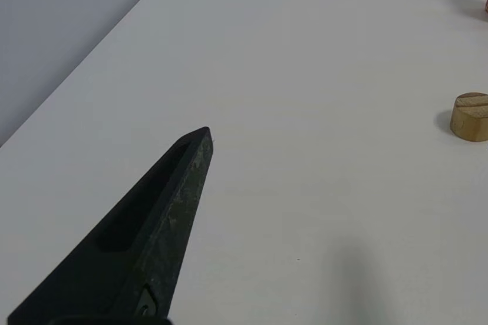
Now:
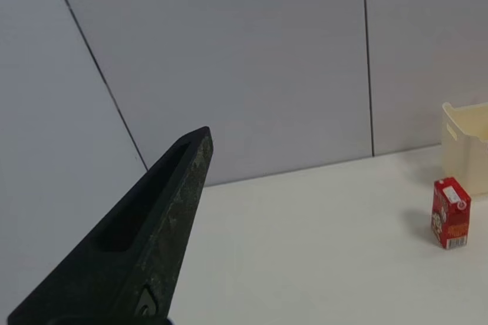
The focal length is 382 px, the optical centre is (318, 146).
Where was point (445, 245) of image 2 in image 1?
out of view
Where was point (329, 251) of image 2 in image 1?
[351, 18]
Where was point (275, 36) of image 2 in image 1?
out of view
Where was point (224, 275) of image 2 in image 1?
[217, 27]
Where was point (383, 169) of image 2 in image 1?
out of view
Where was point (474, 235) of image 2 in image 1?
out of view
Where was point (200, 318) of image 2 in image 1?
[180, 54]
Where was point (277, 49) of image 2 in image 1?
out of view
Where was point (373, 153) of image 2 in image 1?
out of view
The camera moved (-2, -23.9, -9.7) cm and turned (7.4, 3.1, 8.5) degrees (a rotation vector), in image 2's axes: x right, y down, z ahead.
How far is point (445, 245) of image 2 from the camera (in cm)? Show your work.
Match in image 1: out of view, so can't triangulate
Estimated depth ≈ 51.4 cm
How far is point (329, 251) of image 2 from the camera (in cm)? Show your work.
Match in image 1: (351, 18)
Lens distortion: small
Corrected for the turn = (351, 18) rotated by (-7.4, -3.1, -8.5) degrees = (315, 69)
Parallax in y = 69 − 251 = -182 px
Pixels from centre = 69 − 146 = -77 px
Depth = (focal length × move down − pixels from centre × move ahead) / parallax = (382 × (-23.9) − (-77) × (-9.7)) / (-182) = (-9129.8 − 746.9) / (-182) = -9876.7 / (-182) = 54.3 cm
